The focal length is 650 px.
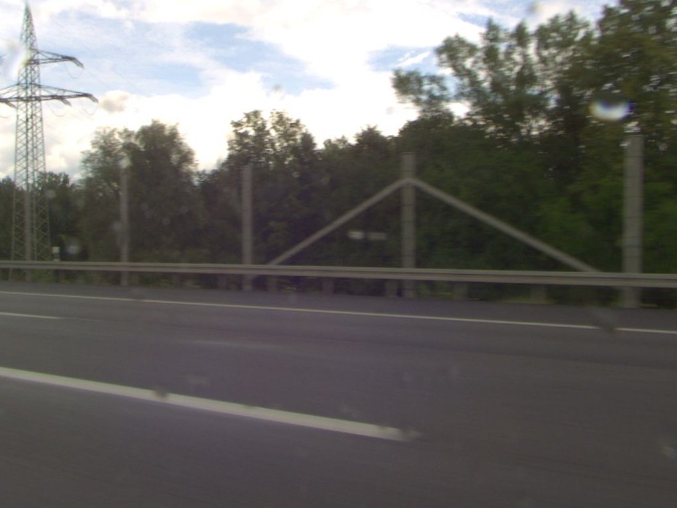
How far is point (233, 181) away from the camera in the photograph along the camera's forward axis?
5174 centimetres

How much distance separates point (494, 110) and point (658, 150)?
10.4 metres

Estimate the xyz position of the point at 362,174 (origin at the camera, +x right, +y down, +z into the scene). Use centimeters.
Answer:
(167, -567, 4868)

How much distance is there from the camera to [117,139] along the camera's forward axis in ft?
171

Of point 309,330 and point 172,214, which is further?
point 172,214

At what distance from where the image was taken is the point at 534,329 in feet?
38.0

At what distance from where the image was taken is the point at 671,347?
9.85m

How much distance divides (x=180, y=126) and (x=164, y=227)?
1011 cm

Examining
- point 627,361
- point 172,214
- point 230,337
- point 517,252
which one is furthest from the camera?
point 172,214

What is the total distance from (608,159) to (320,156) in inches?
1007

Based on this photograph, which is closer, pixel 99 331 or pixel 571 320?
pixel 99 331

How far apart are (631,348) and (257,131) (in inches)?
1860

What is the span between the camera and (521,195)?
134 ft

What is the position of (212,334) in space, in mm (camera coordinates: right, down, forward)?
(-2048, 1245, 10414)

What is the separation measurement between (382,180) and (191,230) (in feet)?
62.2

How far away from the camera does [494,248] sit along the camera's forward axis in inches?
1611

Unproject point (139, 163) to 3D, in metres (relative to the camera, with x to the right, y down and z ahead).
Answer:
(-16.33, -7.11, 51.55)

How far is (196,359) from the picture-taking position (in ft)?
27.1

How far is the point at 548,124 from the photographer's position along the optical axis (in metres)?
44.1

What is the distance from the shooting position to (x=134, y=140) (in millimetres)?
51582

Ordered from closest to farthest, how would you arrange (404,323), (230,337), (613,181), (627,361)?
(627,361)
(230,337)
(404,323)
(613,181)

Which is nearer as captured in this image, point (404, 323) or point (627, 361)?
point (627, 361)

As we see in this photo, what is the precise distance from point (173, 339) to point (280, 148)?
4958cm
